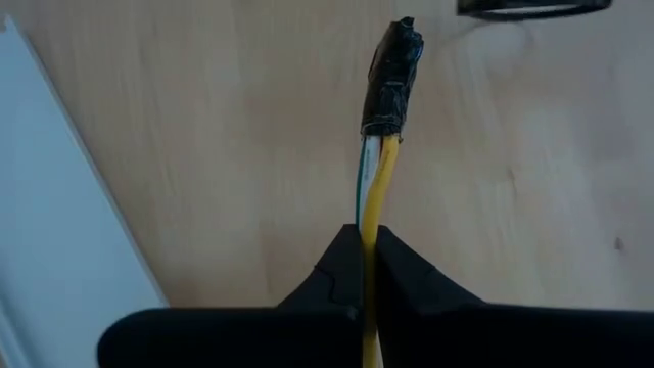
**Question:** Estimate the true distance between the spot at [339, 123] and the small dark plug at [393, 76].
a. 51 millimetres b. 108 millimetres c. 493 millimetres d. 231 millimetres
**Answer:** a. 51 millimetres

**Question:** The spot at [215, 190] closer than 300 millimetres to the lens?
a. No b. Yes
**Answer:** b. Yes

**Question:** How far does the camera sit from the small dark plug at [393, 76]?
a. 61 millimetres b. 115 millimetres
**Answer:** b. 115 millimetres

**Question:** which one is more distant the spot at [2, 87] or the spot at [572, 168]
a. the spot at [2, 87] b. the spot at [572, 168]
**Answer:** b. the spot at [572, 168]

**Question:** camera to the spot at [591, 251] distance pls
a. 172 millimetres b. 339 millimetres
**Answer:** a. 172 millimetres

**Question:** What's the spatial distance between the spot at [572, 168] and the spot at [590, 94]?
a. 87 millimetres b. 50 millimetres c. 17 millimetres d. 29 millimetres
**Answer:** b. 50 millimetres

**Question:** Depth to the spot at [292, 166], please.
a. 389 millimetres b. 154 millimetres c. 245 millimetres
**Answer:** b. 154 millimetres

